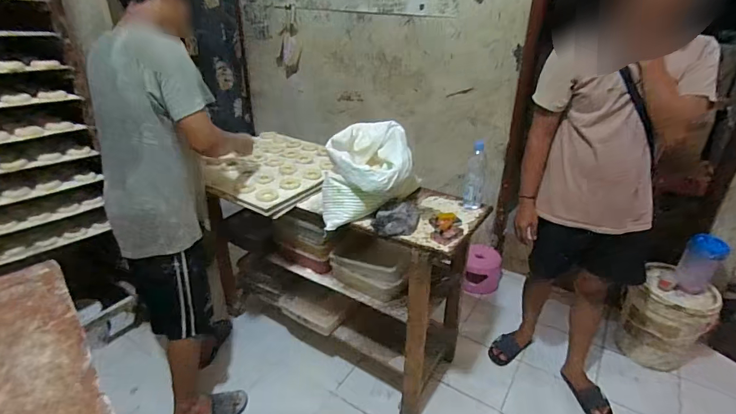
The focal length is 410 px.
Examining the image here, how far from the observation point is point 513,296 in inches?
73.48

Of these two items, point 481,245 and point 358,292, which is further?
point 481,245

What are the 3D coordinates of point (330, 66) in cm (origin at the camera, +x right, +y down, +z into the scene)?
(-23.2, -86.9, 250.6)

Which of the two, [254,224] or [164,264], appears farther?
[254,224]

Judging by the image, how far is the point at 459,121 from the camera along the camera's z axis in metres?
2.21

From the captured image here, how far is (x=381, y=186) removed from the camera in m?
1.26

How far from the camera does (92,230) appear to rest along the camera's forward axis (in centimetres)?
165.7

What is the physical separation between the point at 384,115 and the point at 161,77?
1.46 metres

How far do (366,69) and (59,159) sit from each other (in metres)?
1.56

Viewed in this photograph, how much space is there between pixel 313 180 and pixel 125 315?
4.192ft

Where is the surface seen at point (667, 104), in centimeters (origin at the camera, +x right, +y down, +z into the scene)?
(91.0, -31.1, 123.2)

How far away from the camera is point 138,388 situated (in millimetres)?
1716

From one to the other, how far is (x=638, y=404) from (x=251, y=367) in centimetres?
161.1

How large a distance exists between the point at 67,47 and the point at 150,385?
134.8 centimetres

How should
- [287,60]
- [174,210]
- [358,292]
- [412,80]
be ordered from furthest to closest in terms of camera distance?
[287,60] > [412,80] > [358,292] > [174,210]

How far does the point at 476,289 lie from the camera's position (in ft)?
7.14

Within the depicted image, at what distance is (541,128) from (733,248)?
1037 millimetres

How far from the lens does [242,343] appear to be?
6.148 ft

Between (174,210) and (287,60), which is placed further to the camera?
(287,60)

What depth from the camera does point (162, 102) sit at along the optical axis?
1113 millimetres

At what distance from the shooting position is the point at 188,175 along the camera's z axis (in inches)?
50.30

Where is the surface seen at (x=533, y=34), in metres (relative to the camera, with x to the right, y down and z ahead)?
(0.770, -0.802, 1.879)

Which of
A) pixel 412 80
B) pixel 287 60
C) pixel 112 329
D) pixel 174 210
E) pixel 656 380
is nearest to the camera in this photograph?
pixel 174 210
